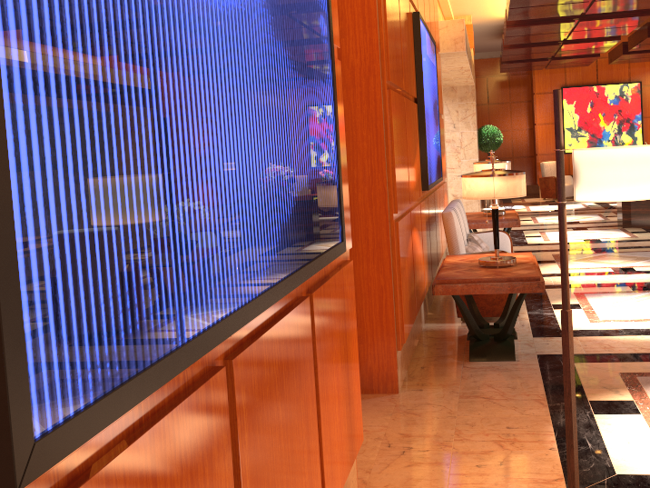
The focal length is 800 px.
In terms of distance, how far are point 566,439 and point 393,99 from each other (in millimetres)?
2496

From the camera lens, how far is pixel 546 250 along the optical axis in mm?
10885

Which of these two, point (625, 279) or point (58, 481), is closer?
point (58, 481)

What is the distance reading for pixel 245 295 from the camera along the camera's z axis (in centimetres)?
170

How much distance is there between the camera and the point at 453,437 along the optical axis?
412 cm

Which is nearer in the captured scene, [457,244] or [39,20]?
[39,20]

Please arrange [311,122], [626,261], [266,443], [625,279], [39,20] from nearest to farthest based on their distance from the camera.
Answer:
[39,20], [266,443], [311,122], [625,279], [626,261]

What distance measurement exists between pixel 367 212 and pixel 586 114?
56.8ft

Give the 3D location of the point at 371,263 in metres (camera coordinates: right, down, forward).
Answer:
(0.28, 0.12, 4.86)

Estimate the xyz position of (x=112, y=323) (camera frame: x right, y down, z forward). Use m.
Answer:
(-0.29, 0.11, 1.11)

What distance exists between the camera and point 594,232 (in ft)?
41.5

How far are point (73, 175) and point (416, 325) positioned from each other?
5254 mm

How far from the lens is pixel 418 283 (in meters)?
5.99

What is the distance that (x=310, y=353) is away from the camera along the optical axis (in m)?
2.47

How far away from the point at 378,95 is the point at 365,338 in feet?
4.81

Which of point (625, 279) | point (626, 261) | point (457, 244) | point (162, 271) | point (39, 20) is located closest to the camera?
point (39, 20)

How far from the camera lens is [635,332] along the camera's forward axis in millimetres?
6040

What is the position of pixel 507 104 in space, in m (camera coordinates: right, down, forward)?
(5.29, -4.06, 23.09)

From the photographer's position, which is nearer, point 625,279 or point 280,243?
point 280,243

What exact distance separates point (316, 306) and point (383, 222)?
90.0 inches

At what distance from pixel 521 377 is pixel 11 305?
14.9 ft

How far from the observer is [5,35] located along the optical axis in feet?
2.91

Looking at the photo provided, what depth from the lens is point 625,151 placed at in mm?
2789
